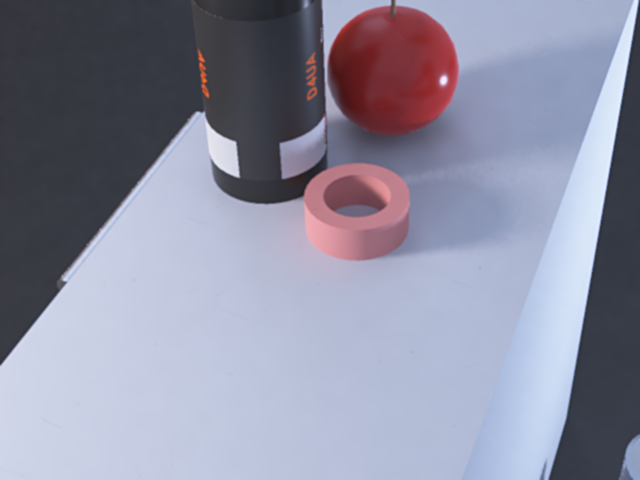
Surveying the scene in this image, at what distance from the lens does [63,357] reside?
19.20 inches

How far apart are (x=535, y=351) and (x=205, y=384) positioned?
0.206m

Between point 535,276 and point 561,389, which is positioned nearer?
point 535,276

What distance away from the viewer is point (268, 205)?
561 millimetres

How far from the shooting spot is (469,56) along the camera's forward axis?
65.7 cm

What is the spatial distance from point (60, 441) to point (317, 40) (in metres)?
0.212

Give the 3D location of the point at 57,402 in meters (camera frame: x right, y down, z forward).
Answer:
(-0.109, 0.068, 0.469)

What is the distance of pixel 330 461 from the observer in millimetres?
441

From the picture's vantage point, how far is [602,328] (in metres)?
1.089

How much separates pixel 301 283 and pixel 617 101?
334 millimetres

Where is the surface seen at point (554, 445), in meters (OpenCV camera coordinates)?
(0.195, 0.171, 0.938)

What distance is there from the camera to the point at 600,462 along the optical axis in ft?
3.181

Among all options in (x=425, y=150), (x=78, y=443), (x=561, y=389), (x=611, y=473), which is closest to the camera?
(x=78, y=443)

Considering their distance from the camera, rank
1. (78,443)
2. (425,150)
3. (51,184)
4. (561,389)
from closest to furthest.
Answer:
(78,443), (425,150), (561,389), (51,184)

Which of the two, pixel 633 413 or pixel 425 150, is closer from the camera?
pixel 425 150

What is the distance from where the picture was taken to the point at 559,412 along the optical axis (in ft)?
2.965

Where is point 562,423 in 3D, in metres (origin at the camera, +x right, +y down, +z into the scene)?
(0.210, 0.159, 0.976)

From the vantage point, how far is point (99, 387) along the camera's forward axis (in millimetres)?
474

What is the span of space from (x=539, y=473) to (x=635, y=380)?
0.784 feet

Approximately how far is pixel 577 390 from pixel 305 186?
55.3cm

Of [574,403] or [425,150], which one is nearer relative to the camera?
[425,150]

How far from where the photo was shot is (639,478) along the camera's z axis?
810mm

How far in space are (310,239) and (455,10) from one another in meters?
0.230
